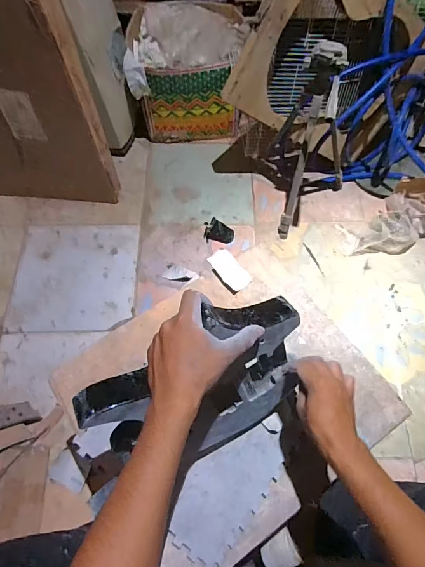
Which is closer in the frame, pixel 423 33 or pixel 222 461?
pixel 222 461

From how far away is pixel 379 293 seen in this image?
117.7 cm

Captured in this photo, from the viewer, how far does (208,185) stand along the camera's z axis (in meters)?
1.418

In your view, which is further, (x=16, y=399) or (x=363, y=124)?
(x=363, y=124)

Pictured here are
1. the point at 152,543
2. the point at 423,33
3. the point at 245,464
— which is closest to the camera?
the point at 152,543

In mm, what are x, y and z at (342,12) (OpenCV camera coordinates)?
(362, -742, 1066)

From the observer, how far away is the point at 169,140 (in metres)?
1.462

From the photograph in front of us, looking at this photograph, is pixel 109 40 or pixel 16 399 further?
pixel 109 40

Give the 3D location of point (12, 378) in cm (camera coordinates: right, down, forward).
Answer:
(-58.0, 27.8, 107.9)

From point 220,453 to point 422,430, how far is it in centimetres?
70.4

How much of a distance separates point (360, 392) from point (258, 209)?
85.8 centimetres

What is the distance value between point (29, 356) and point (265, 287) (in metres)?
0.778

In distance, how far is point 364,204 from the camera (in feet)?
4.408

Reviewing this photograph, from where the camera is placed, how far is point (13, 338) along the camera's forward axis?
1137mm

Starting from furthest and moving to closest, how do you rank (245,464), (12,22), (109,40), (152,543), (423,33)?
(109,40)
(423,33)
(12,22)
(245,464)
(152,543)

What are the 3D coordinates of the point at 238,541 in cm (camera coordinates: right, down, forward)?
(4.0, 39.9, 53.4)

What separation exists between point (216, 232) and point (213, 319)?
89.0 centimetres

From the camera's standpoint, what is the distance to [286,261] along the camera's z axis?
124.1 centimetres

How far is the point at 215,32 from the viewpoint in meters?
1.309

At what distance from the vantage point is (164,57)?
4.186ft

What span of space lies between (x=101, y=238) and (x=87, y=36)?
0.571 meters

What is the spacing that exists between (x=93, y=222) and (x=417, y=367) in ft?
3.809

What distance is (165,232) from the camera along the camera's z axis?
131.3 centimetres
